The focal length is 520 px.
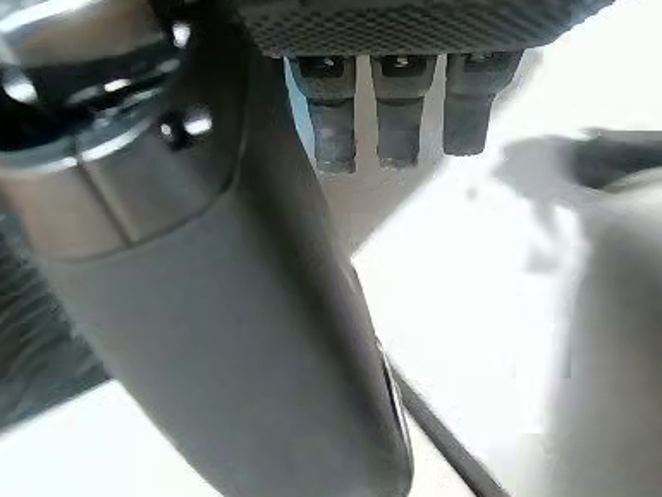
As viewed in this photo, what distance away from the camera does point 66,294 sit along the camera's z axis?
0.07 m

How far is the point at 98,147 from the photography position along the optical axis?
0.172ft

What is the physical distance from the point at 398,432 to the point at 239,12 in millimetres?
78

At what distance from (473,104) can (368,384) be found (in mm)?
96

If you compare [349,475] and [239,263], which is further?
[349,475]

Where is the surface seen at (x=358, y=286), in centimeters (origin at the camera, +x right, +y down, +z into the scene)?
(0.5, 0.6, 8.6)

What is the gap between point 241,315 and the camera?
0.223 feet

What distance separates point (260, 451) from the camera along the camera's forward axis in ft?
0.28

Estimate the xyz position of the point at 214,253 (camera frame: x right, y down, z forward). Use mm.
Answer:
(-14, 1, 62)

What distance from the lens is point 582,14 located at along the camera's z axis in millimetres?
70

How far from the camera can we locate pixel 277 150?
0.210ft

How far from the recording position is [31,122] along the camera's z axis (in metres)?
0.06

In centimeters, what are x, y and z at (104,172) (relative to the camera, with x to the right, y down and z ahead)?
(-2.3, -0.8, 5.4)

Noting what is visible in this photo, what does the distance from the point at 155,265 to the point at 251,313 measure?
1.4cm

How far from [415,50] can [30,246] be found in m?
0.06

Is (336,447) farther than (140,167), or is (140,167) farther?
(336,447)

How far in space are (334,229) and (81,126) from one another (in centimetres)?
3.9

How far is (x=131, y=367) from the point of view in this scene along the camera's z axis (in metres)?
0.07

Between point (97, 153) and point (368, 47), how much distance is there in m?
0.05

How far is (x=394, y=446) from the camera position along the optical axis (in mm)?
100
